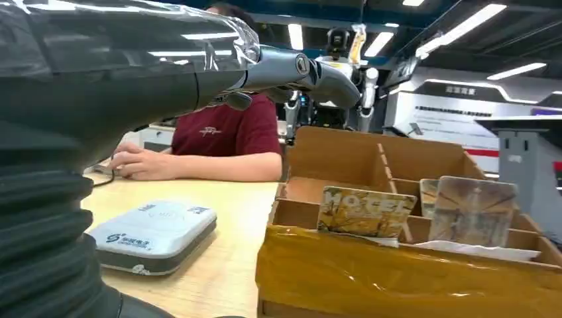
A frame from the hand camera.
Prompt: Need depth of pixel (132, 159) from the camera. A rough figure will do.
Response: approximately 505 millimetres

